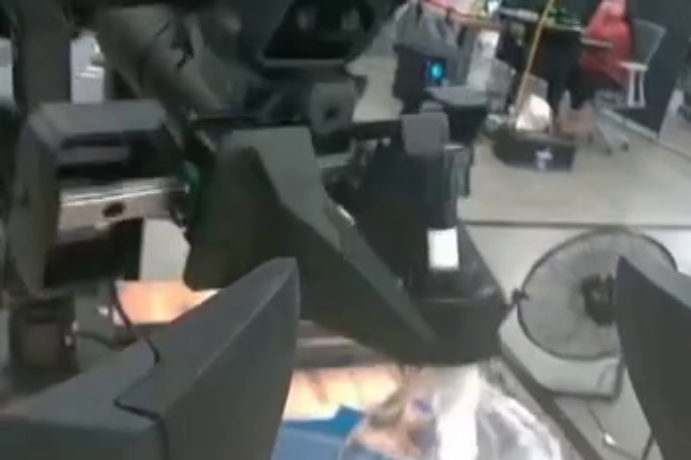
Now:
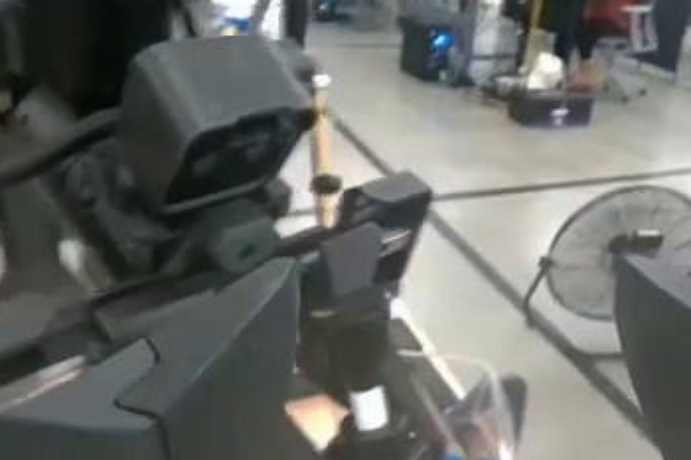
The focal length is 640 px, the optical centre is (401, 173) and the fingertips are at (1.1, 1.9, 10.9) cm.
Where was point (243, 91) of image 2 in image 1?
out of view
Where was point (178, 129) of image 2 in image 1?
out of view
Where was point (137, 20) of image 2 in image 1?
out of view
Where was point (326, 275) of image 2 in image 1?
[399, 142]
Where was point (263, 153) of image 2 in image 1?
[354, 27]
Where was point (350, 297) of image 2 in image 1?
[422, 155]
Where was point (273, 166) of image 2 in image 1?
[356, 49]
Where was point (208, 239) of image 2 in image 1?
[300, 91]
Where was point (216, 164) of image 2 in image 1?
[314, 26]
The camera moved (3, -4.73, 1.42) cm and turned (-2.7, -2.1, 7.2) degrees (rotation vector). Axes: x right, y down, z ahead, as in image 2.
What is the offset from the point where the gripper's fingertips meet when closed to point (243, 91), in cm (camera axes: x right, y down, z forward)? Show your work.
In image 1: out of view, so can't triangulate
Depth ≈ 18.3 cm
Right of the camera = (x - centre x) * depth / focal length = (243 - 401) * 18.3 / 640 = -4.5 cm
Down from the camera = (y - centre y) * depth / focal length = (91 - 173) * 18.3 / 640 = -2.3 cm
From the fingertips = (right, down, depth) - fingertips = (-4.5, -2.3, 18.3) - (1.1, 1.9, 10.9) = (-5.6, -4.2, 7.4) cm
Would closing now pinch that exact spot? no
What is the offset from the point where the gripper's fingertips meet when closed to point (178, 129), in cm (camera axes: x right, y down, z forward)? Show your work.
In image 1: out of view, so can't triangulate
Depth ≈ 17.3 cm
Right of the camera = (x - centre x) * depth / focal length = (178 - 401) * 17.3 / 640 = -6.0 cm
Down from the camera = (y - centre y) * depth / focal length = (129 - 173) * 17.3 / 640 = -1.2 cm
From the fingertips = (right, down, depth) - fingertips = (-6.0, -1.2, 17.3) - (1.1, 1.9, 10.9) = (-7.1, -3.1, 6.4) cm
Would closing now pinch that exact spot? no
